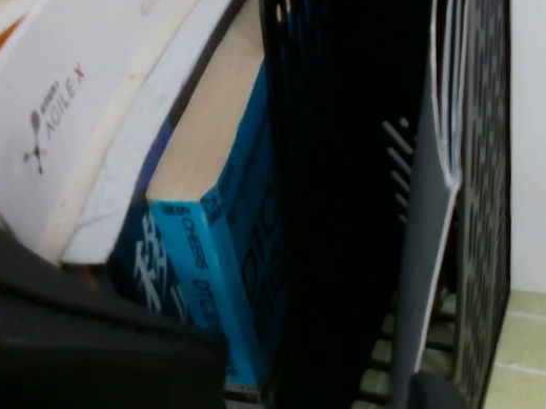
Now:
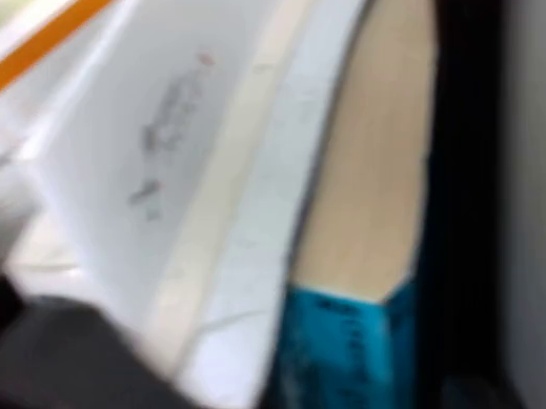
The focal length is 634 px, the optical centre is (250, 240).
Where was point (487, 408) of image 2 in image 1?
on the gripper
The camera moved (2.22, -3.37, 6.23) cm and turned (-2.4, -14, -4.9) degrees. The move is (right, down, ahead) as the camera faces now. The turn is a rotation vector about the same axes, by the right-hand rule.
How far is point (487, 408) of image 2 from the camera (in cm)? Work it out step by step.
Match in image 1: it moves with the camera, so can't triangulate
Depth by eye ≈ 9.6 cm
